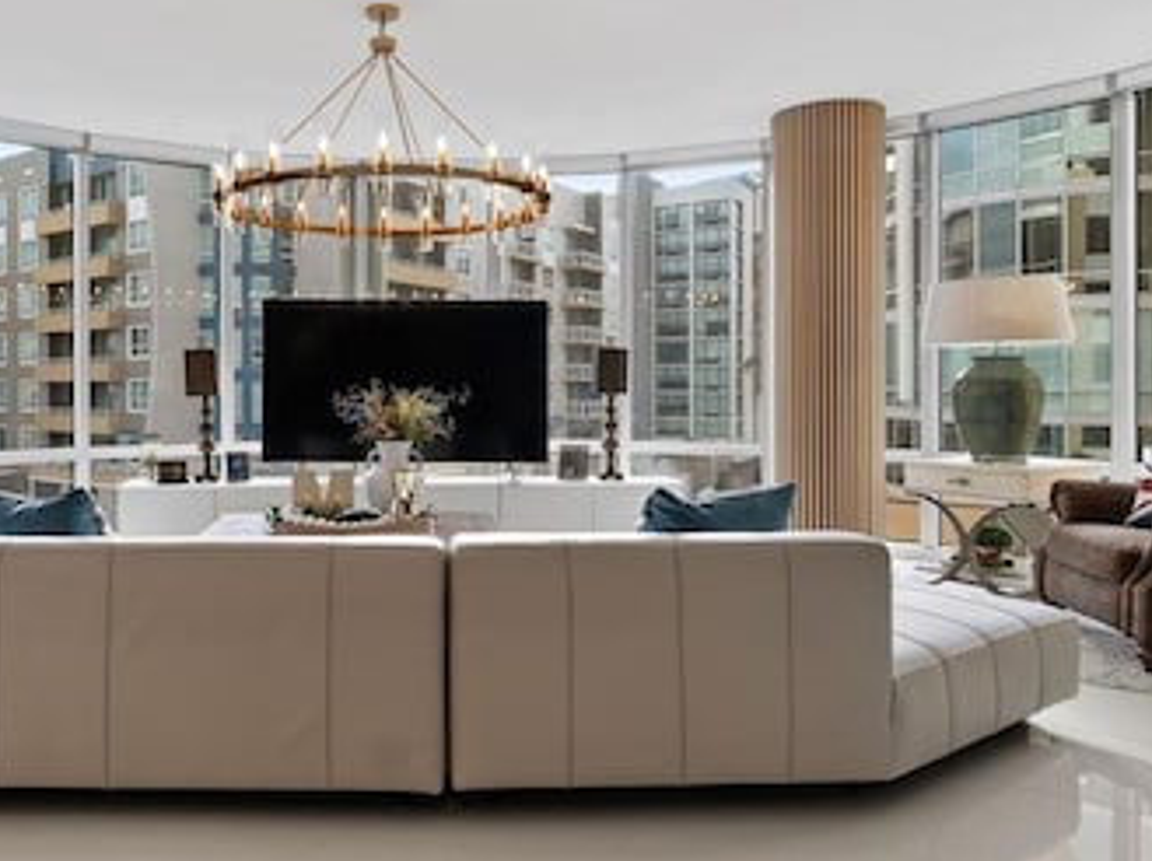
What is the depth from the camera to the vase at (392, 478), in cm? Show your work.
Edges: (396, 440), (389, 516)
Physical size across the view ~ 35.3 cm
Size in pixels = sqrt((396 - 389)**2 + (516 - 440)**2) = 76 px
Focal length ~ 1040 px
Depth = focal length * physical size / size in pixels = 1040 * 35.3 / 76 = 483.1 cm
